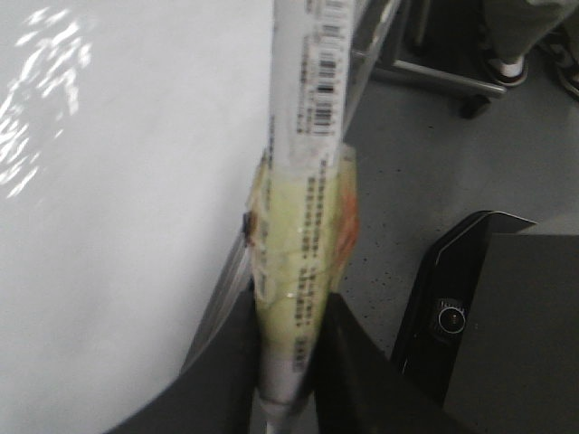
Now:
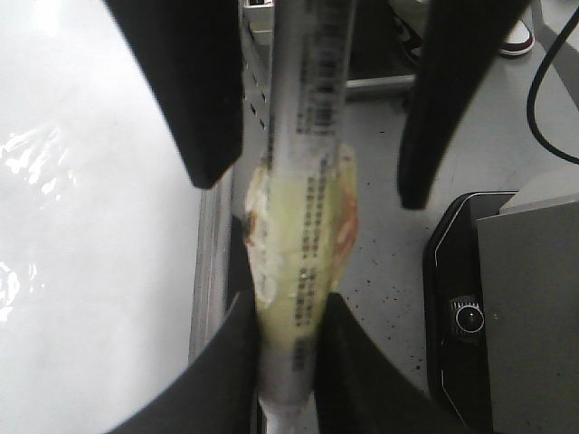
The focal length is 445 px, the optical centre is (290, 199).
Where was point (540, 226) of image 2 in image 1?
[557, 251]
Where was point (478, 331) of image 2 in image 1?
[455, 333]
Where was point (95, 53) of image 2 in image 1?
out of view
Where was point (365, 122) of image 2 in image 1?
[416, 112]
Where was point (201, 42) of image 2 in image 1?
moved
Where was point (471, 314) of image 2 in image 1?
[455, 316]
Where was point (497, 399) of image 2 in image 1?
[450, 398]
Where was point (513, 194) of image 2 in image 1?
[533, 224]
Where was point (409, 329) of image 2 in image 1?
[387, 315]
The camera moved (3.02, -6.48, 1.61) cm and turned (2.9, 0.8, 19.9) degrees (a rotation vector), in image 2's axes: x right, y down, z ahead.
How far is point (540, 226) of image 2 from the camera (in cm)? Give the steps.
Same point in image 1: (557, 251)
Lens distortion: small
With the camera's turn undone = (557, 251) rotated by (-2.9, -0.8, -19.9) degrees = (555, 180)
Shift in y = 180 - 226 = -46 px
Pixels from centre = 180 - 199 = -19 px
Depth = (focal length · move down - pixels from centre · move ahead) / shift = (445 · (-6.48) - (-19) · 1.61) / (-46) = (-2883.6 - (-30.59)) / (-46) = -2853.01 / (-46) = 62.0 cm
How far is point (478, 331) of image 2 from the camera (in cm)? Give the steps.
Same point in image 1: (455, 333)
Lens distortion: small
With the camera's turn undone = (455, 333) rotated by (-2.9, -0.8, -19.9) degrees = (490, 293)
Shift in y = 293 - 331 = -38 px
Pixels from centre = 293 - 199 = 94 px
Depth = (focal length · move down - pixels from centre · move ahead) / shift = (445 · (-6.48) - 94 · 1.61) / (-38) = (-2883.6 - 151.34) / (-38) = -3034.94 / (-38) = 79.9 cm
